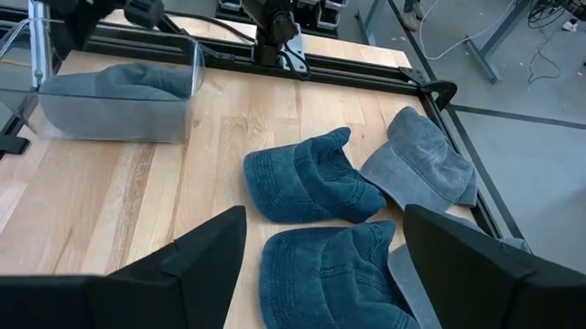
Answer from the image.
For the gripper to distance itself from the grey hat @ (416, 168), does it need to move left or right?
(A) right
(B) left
(B) left

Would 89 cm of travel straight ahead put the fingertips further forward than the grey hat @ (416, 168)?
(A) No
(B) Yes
(B) Yes

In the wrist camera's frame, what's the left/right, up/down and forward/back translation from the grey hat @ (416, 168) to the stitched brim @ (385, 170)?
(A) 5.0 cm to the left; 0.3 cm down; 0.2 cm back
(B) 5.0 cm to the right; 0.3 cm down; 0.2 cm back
(A) 5.0 cm to the left; 0.3 cm down; 0.2 cm back

